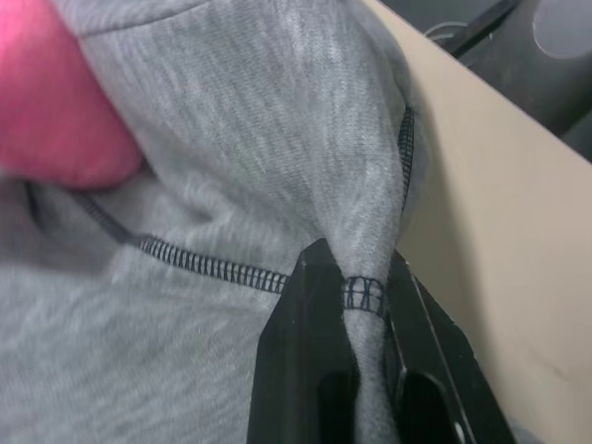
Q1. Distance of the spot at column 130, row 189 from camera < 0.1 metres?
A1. No

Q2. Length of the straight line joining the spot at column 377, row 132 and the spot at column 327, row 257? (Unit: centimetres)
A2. 3

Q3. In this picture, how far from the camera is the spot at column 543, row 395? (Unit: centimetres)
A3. 11

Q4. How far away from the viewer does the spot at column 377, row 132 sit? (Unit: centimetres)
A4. 8

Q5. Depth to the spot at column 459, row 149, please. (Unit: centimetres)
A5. 15

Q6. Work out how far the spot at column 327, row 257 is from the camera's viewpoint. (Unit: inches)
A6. 3

